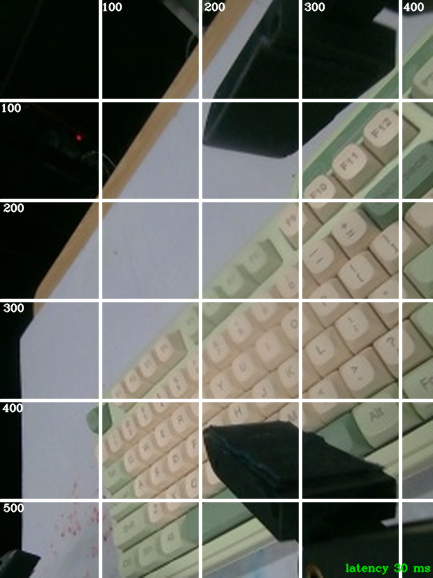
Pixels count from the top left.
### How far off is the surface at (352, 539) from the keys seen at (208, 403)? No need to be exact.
I get 7 inches.

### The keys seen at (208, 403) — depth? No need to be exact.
Somewhere near 9 inches.

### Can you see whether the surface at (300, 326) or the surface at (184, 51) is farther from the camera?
My answer is the surface at (184, 51).

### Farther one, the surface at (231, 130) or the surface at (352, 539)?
The surface at (231, 130) is further away.

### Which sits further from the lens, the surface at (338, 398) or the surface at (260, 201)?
Looks like the surface at (260, 201).

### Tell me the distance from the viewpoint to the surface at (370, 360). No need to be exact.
Looks like 6 inches.

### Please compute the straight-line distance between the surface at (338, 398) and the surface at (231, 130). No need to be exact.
Just about 5 inches.

